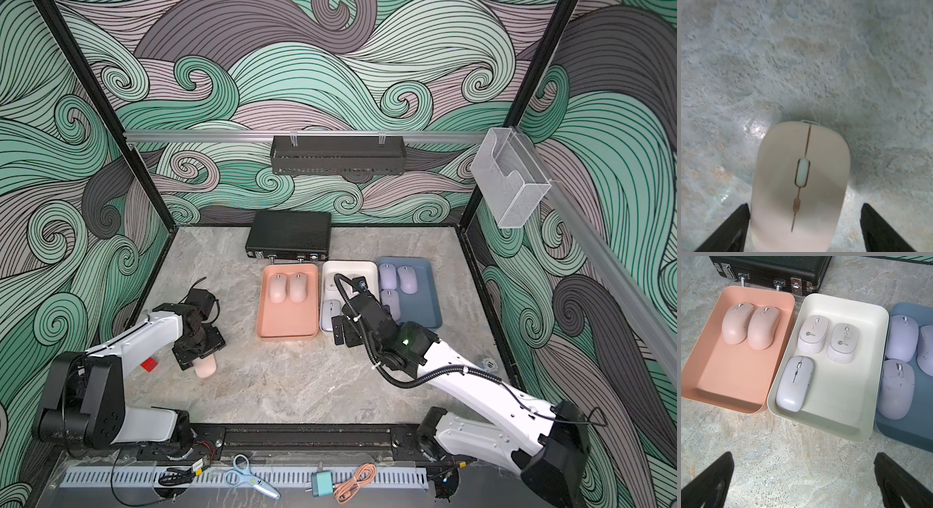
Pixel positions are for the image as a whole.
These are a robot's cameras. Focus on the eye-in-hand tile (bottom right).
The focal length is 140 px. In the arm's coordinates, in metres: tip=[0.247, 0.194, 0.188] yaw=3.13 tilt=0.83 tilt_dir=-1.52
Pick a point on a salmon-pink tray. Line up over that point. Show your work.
Salmon-pink tray: pixel (732, 383)
Going straight down, the gripper lands at: (807, 447)
Error right in the picture ~ -0.167 m
Error up in the picture ~ 0.123 m
Picture right, in the arm's axes = (cos(yaw), sin(yaw)) = (cos(3.13), sin(3.13)) = (-1.000, 0.012)
Picture up, in the arm's axes = (-sin(yaw), cos(yaw)) = (-0.012, -1.000)
Move = error right * picture right + error up * picture up = -0.167 * (-1.000, 0.012) + 0.123 * (-0.012, -1.000) = (0.166, -0.125) m
Target = tip + move = (0.247, 0.194) + (0.166, -0.125) = (0.413, 0.069) m
Length of the move = sqrt(0.166**2 + (-0.125)**2) = 0.208 m
Lined up to begin with (within 0.02 m)? 0.208 >= 0.02, so no
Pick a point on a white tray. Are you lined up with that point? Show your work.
White tray: pixel (836, 398)
Going straight down, the gripper lands at: (807, 447)
Error right in the picture ~ 0.061 m
Error up in the picture ~ 0.089 m
Picture right, in the arm's axes = (cos(yaw), sin(yaw)) = (cos(3.13), sin(3.13)) = (-1.000, 0.012)
Picture up, in the arm's axes = (-sin(yaw), cos(yaw)) = (-0.012, -1.000)
Move = error right * picture right + error up * picture up = 0.061 * (-1.000, 0.012) + 0.089 * (-0.012, -1.000) = (-0.062, -0.088) m
Target = tip + move = (0.247, 0.194) + (-0.062, -0.088) = (0.185, 0.106) m
Length of the move = sqrt((-0.062)**2 + (-0.088)**2) = 0.108 m
Lined up (within 0.02 m)? 0.108 >= 0.02, so no
